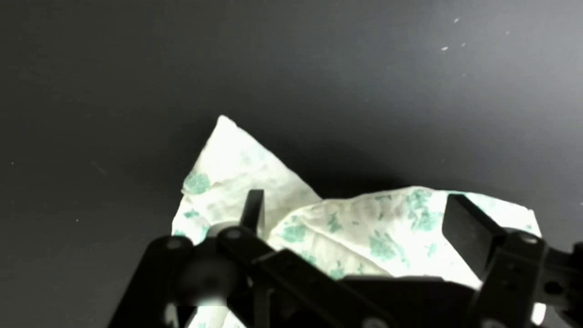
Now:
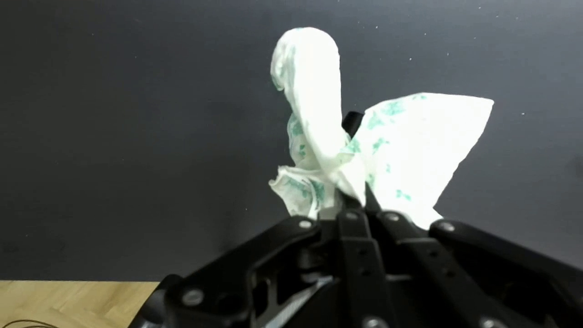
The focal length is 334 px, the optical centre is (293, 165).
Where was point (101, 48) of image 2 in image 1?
[22, 187]
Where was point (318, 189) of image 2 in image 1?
moved
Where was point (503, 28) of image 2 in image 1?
out of view
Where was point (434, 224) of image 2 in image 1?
on the gripper
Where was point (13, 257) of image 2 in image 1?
out of view
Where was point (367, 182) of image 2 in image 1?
moved
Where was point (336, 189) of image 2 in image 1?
moved
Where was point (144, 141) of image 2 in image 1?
out of view
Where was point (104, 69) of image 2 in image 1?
[16, 219]
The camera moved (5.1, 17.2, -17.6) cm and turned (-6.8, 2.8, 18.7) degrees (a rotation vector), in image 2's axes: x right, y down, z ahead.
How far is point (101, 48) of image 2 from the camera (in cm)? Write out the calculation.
In image 1: (22, 187)
Lens distortion: small
With the camera's turn undone = (22, 187) rotated by (6.8, -2.8, -18.7) degrees = (15, 239)
Parallax in y = 239 - 48 = 191 px
Pixels from centre = 239 - 165 = 74 px
Depth = (focal length * move down - pixels from centre * move ahead) / parallax = (334 * 17.2 - 74 * (-17.6)) / 191 = (5744.8 - (-1302.4)) / 191 = 7047.2 / 191 = 36.9 cm
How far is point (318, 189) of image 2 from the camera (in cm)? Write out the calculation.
In image 1: it moved, so can't triangulate
Depth by eye: about 17.1 cm
